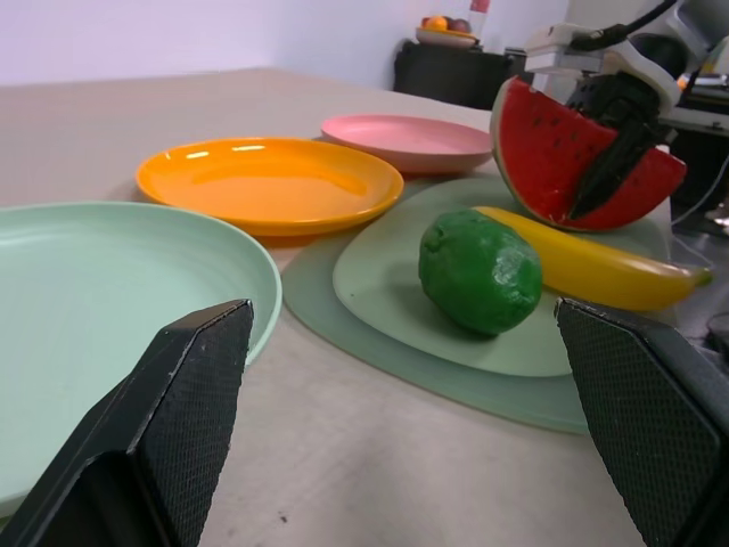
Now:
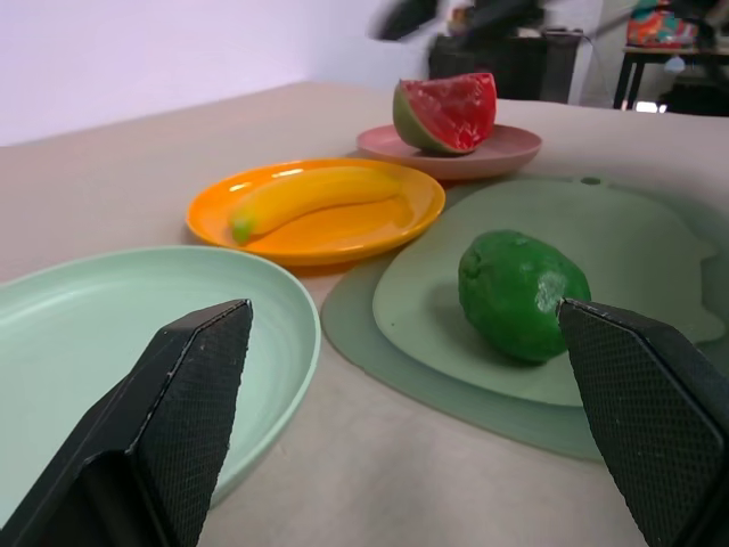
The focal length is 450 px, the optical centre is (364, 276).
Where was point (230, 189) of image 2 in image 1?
[187, 157]
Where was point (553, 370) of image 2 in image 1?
[505, 343]
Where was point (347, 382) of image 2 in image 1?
[304, 346]
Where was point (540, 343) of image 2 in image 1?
[495, 315]
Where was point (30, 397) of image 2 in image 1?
out of view
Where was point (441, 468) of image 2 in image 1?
[395, 428]
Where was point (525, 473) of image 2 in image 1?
[475, 434]
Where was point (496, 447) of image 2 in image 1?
[448, 410]
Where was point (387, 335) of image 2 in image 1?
[346, 305]
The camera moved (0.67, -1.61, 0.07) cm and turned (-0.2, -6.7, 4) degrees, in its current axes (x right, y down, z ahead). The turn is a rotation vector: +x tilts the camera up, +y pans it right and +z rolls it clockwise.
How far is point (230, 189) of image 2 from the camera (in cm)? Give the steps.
Same point in image 1: (187, 157)
Lens distortion: small
With the camera's turn undone = (187, 157) rotated by (0.2, 6.7, -4) degrees = (238, 170)
Parallax in y = 170 - 189 = -19 px
Pixels from centre = 170 - 276 = -106 px
Depth = (focal length × move down - pixels from centre × move ahead) / parallax = (450 × (-1.61) - (-106) × 0.07) / (-19) = (-724.5 - (-7.42)) / (-19) = -717.08 / (-19) = 37.7 cm
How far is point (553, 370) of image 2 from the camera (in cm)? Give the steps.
Same point in image 1: (505, 343)
Lens distortion: small
With the camera's turn undone = (505, 343) rotated by (0.2, 6.7, -4) degrees = (570, 332)
Parallax in y = 332 - 370 = -38 px
Pixels from centre = 332 - 276 = 56 px
Depth = (focal length × move down - pixels from centre × move ahead) / parallax = (450 × (-1.61) - 56 × 0.07) / (-38) = (-724.5 - 3.92) / (-38) = -728.42 / (-38) = 19.2 cm
